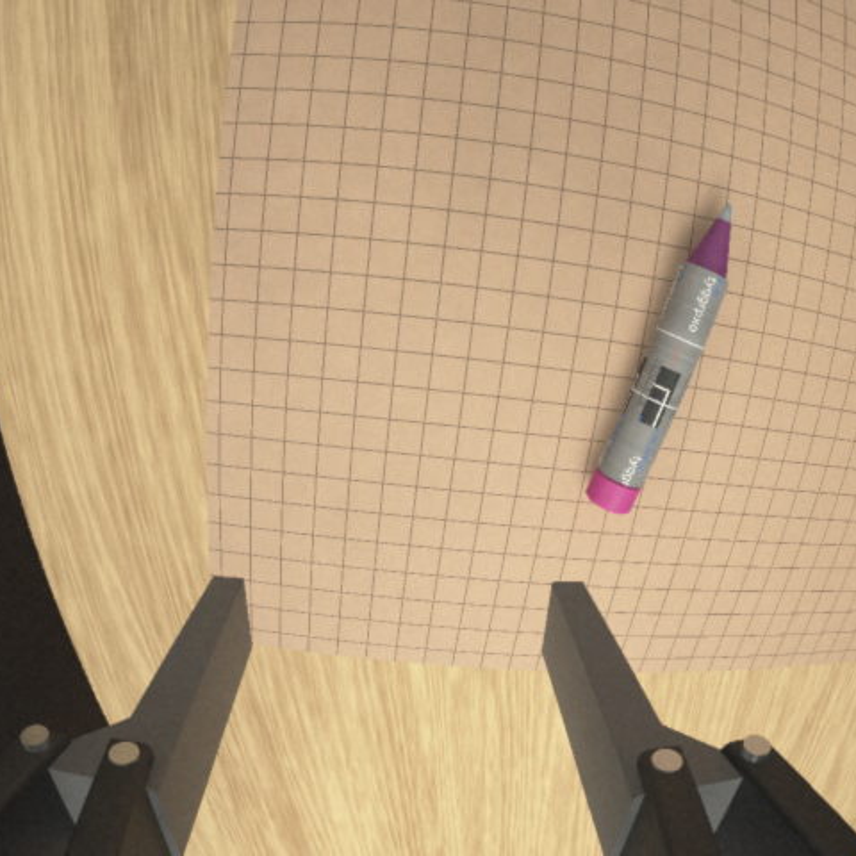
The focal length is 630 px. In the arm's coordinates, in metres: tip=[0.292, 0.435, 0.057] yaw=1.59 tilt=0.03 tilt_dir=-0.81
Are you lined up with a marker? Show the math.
Marker: at (664, 371)
Where the gripper would land: (404, 469)
Offset right in the picture ≈ 0.081 m
Offset up in the picture ≈ 0.040 m
Picture right, in the arm's axes = (cos(yaw), sin(yaw)) = (cos(1.59), sin(1.59)) = (-0.019, 1.000)
Picture up, in the arm's axes = (-sin(yaw), cos(yaw)) = (-1.000, -0.019)
Move = offset right × picture right + offset up × picture up = 0.081 × (-0.019, 1.000) + 0.040 × (-1.000, -0.019) = (-0.042, 0.080) m
Target = tip + move = (0.292, 0.435) + (-0.042, 0.080) = (0.250, 0.515) m
Distance to move = √((-0.042)² + 0.080²) = 0.090 m
Lined up (within 0.02 m)? 0.090 ≥ 0.02, so no
